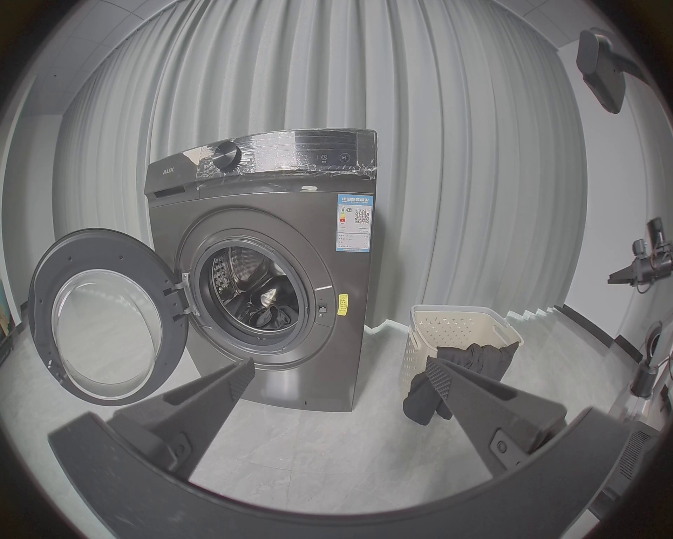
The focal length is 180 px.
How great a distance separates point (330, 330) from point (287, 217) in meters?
0.28

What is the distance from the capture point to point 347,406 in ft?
1.79

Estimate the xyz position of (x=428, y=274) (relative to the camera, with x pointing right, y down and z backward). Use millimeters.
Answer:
(550, 36, -1014)

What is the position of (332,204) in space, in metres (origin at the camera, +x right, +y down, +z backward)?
(-0.007, -0.121, -0.334)

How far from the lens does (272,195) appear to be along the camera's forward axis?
0.33 meters

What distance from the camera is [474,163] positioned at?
0.78 metres

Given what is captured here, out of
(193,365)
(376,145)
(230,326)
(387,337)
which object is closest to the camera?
(376,145)

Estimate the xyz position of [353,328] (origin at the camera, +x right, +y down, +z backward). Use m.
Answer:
(0.043, 0.143, -0.425)

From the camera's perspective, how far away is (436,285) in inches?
39.20

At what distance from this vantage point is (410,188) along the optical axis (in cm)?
86.2

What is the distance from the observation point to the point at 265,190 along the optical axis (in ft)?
1.07

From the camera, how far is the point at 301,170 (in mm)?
308

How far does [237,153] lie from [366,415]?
86.8 centimetres

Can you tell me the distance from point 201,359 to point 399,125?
1.27 m

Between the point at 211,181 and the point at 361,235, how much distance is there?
339 millimetres

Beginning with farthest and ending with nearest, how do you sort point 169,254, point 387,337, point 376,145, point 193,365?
1. point 387,337
2. point 193,365
3. point 169,254
4. point 376,145

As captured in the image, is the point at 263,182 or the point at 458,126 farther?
the point at 458,126

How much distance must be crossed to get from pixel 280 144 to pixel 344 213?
183 millimetres

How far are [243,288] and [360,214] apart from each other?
2.096ft

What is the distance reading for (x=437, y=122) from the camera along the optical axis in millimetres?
675

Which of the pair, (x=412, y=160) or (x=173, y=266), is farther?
(x=412, y=160)

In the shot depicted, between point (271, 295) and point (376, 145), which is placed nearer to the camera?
point (376, 145)

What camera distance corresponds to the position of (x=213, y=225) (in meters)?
0.36
